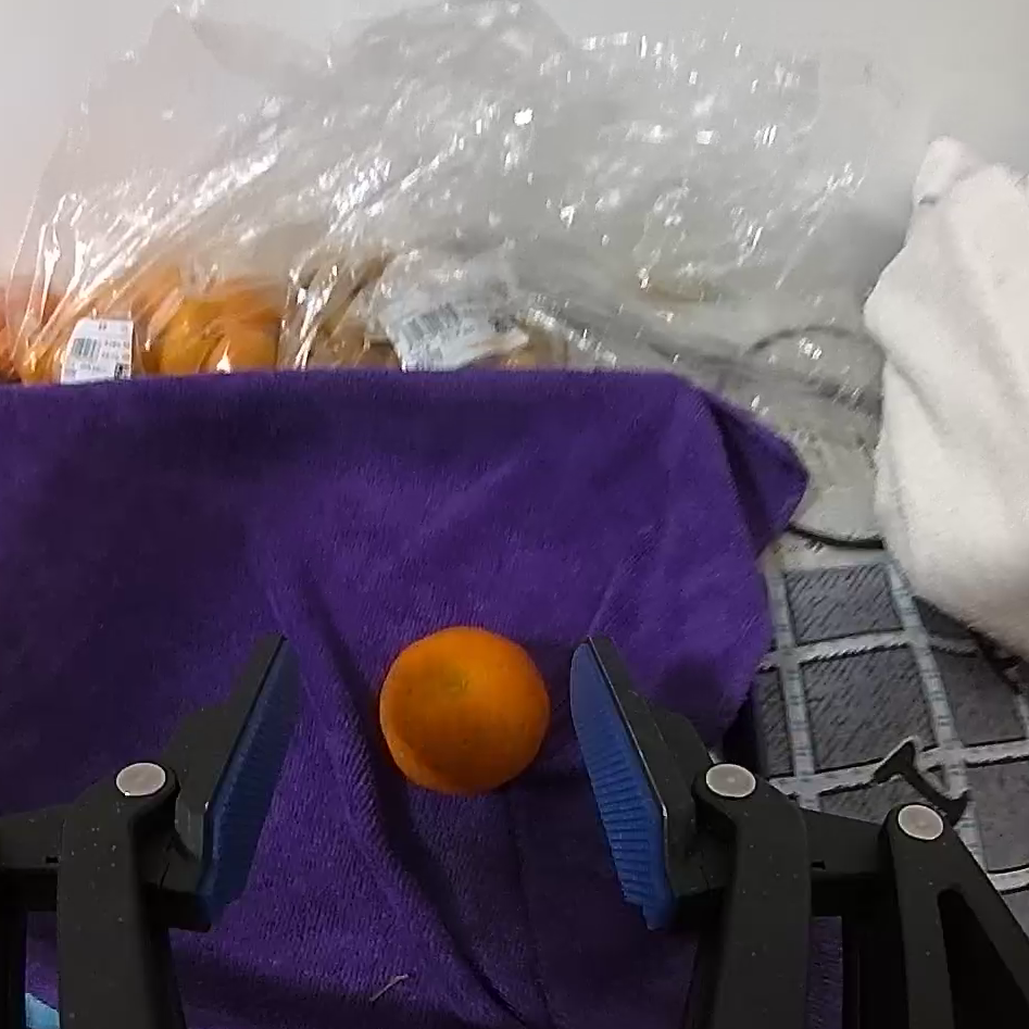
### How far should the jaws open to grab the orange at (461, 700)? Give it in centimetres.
4

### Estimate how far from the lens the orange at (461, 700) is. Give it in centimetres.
14

